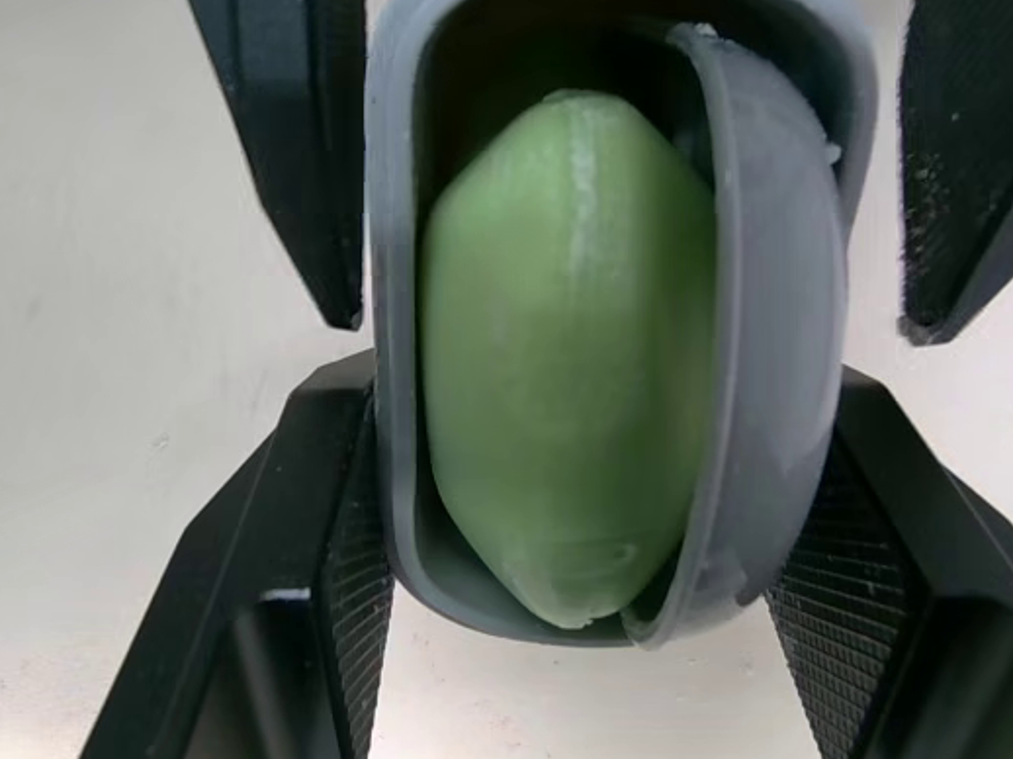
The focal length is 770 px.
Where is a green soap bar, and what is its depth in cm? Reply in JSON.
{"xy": [570, 247], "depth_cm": 5.5}
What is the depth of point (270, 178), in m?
0.063
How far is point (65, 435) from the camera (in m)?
0.139
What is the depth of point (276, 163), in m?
0.063
